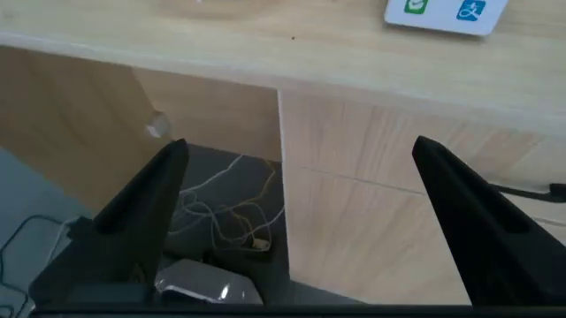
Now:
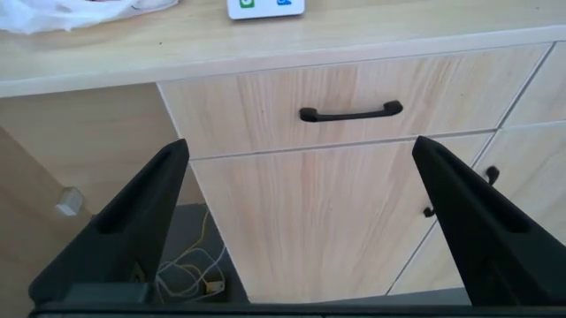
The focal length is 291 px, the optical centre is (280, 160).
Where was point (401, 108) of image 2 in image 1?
out of view
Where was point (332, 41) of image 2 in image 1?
[523, 95]
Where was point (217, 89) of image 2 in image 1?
[344, 113]
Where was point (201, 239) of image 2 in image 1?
[259, 196]
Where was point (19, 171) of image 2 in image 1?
[123, 90]
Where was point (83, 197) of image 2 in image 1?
[169, 123]
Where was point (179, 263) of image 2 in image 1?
[235, 212]
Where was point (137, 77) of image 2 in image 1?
[259, 79]
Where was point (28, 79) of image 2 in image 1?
[150, 51]
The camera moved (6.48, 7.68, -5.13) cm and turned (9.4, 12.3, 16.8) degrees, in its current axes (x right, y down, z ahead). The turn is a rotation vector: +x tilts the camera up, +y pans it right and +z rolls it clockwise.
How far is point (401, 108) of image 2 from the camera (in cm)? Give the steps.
In image 1: out of view, so can't triangulate
Depth ~ 38.2 cm
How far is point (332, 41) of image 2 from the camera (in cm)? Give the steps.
In image 1: (523, 95)
Lens distortion: small
Without the rotation = (523, 95) rotated by (-9.4, -12.3, -16.8) degrees = (409, 100)
Parallax in x = 409 - 332 = 77 px
Pixels from centre = 409 - 280 = 129 px
Depth = (focal length * move right - pixels from centre * move ahead) / parallax = (291 * 6.48 - 129 * (-5.13)) / 77 = (1885.68 - (-661.77)) / 77 = 2547.45 / 77 = 33.1 cm
